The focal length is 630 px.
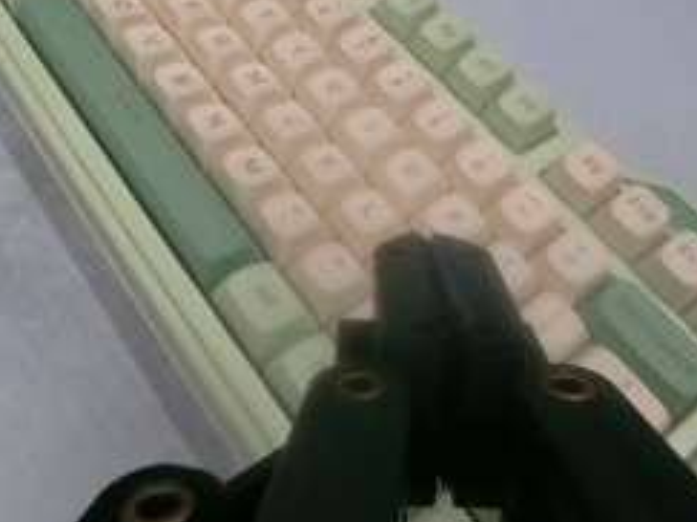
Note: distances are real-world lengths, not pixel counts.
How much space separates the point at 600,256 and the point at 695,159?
0.399 feet

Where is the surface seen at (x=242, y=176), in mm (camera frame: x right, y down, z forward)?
(-28, -22, 168)

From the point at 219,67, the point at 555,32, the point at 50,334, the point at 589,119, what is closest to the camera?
the point at 50,334

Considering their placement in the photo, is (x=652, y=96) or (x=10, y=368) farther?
(x=652, y=96)

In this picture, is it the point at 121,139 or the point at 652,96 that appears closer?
the point at 121,139

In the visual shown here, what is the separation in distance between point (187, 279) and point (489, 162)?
9.0 centimetres

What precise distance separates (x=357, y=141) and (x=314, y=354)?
0.068 metres

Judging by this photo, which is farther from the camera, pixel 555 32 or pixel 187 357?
pixel 555 32

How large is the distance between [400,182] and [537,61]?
134 millimetres

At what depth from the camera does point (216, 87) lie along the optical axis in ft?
0.633

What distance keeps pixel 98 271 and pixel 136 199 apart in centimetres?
2.4

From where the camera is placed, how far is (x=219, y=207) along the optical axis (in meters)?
0.163

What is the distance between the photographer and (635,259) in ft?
0.568

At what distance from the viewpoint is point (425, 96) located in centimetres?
19.1

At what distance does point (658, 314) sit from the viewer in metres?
0.158

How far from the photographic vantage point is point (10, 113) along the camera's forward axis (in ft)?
0.673

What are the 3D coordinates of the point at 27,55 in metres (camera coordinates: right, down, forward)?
(-0.096, -0.061, 0.190)

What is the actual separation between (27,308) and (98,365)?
2.6cm

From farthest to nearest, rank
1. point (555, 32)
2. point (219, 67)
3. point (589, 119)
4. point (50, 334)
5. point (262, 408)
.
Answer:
1. point (555, 32)
2. point (589, 119)
3. point (219, 67)
4. point (50, 334)
5. point (262, 408)

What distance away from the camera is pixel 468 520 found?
4.61 inches

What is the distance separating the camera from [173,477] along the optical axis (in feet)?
0.209

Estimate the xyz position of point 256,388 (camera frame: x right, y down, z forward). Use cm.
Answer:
(-2.1, 3.0, 14.5)

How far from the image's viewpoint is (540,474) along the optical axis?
0.215 feet
